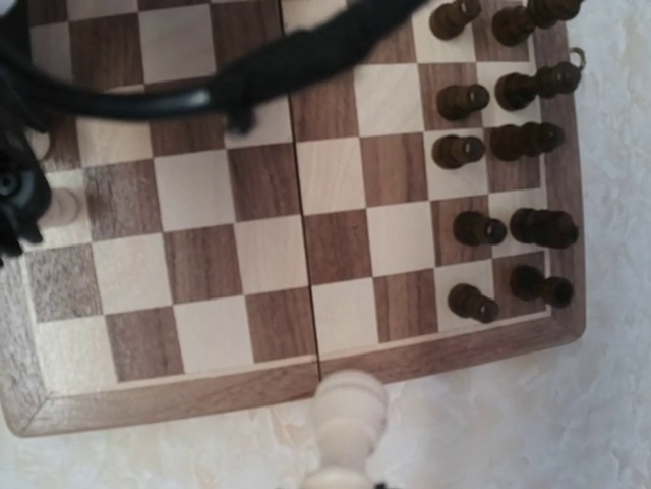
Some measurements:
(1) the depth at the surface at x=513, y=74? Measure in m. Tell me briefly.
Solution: 0.222 m.
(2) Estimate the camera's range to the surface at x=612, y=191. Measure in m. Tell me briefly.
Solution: Depth: 0.278 m.
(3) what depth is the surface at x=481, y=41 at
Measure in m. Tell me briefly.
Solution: Estimated at 0.227 m.
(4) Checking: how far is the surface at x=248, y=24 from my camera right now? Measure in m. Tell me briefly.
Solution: Approximately 0.205 m.
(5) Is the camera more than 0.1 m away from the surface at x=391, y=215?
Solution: Yes.
